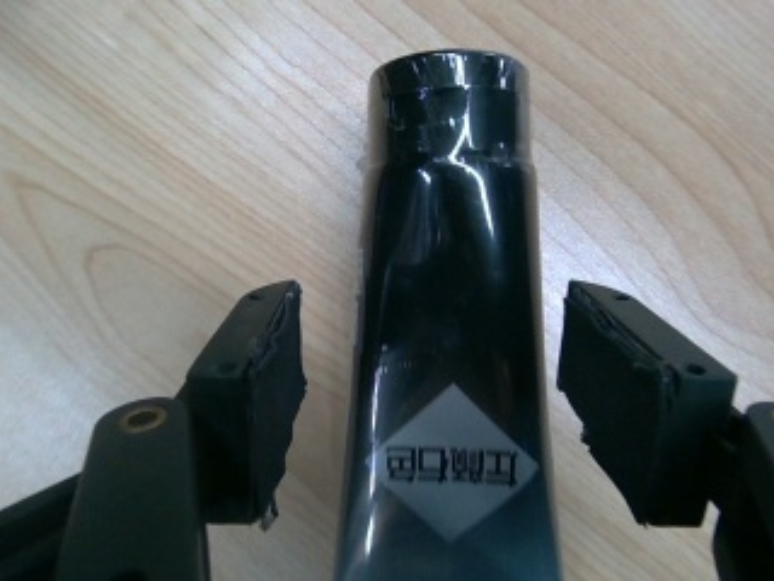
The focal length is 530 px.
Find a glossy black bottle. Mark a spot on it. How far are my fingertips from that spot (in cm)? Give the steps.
Where the fingertips would meet: pixel (427, 320), depth ≈ 11.2 cm
Glossy black bottle: pixel (446, 519), depth ≈ 8.9 cm
Forward = object depth - fingertip depth = 8.9 - 11.2 = -2.3 cm
Right of the fingertips ≈ 0.1 cm
Down from the fingertips ≈ 3.2 cm
Total distance = sqrt(forward^2 + right^2 + down^2) = sqrt((-2.3)^2 + 0.1^2 + 3.2^2) = 3.9 cm
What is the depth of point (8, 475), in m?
0.141
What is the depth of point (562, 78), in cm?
14.9
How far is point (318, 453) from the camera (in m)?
0.142
